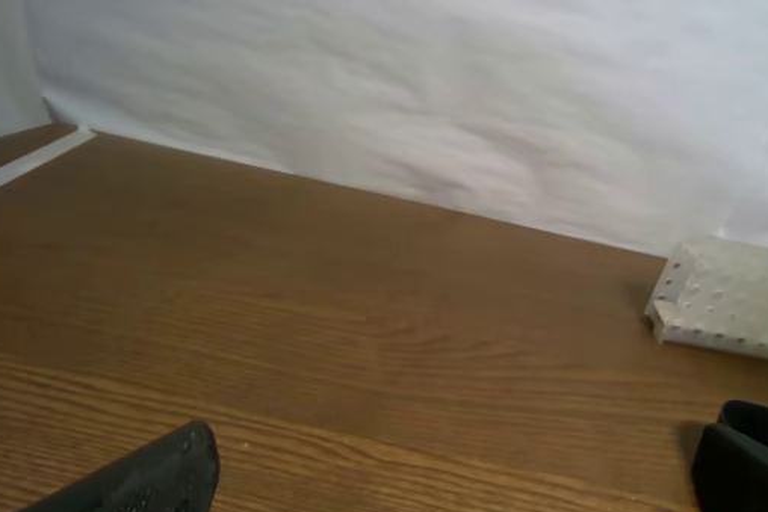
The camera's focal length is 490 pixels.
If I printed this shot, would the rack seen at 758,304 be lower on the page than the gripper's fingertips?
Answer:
No.
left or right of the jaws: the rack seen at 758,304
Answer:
I'm going with right.
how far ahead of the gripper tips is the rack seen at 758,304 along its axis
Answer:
About 33.0 centimetres along the axis.
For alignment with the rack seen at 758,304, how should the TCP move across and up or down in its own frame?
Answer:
Shift 25.8 centimetres right and 15.0 centimetres down.
